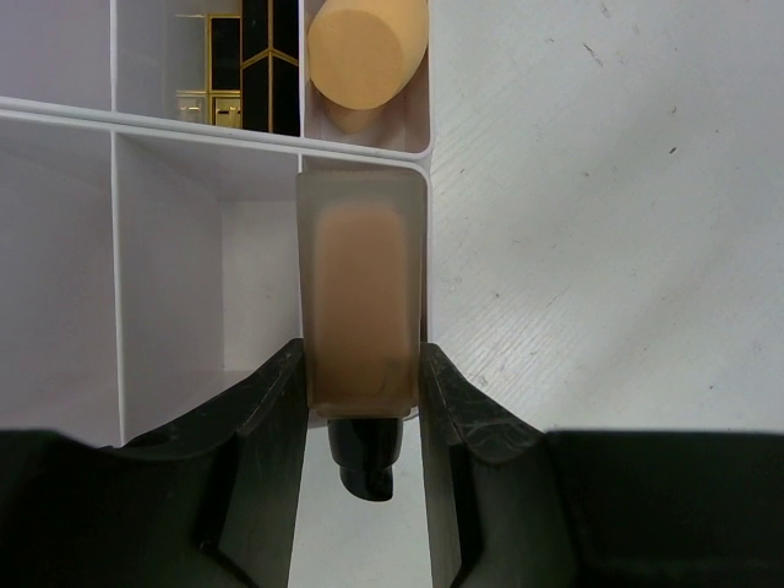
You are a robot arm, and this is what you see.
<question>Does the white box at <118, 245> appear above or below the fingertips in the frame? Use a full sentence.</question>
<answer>In the frame, the white box at <118, 245> is above the fingertips.</answer>
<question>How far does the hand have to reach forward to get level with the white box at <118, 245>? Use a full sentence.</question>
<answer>The approach-axis offset between the TCP and the white box at <118, 245> is 0.015 m.</answer>
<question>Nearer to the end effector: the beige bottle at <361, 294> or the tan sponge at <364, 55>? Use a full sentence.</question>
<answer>Checking the tan sponge at <364, 55> against the beige bottle at <361, 294>, the one nearer my gripper is the beige bottle.</answer>
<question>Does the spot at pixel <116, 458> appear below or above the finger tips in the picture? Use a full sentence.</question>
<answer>In the picture, the spot at pixel <116, 458> is below the finger tips.</answer>
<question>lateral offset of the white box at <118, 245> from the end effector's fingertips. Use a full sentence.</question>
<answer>The left/right gap between the gripper fingers and the white box at <118, 245> measures 0.070 m to the left.</answer>
